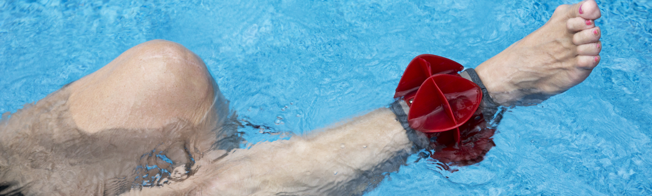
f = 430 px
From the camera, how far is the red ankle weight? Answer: The depth is 75.1 centimetres.
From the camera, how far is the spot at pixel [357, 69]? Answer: The depth is 110.7 centimetres.
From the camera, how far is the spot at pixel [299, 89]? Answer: The depth is 108.3 centimetres.
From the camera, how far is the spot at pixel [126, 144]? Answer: The depth is 73.6 centimetres.
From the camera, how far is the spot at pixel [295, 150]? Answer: The depth is 77.6 centimetres.
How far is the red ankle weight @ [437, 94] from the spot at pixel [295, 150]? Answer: It's about 26.8 centimetres.
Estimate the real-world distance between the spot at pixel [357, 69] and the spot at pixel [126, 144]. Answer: Around 58.0 centimetres, point to point.
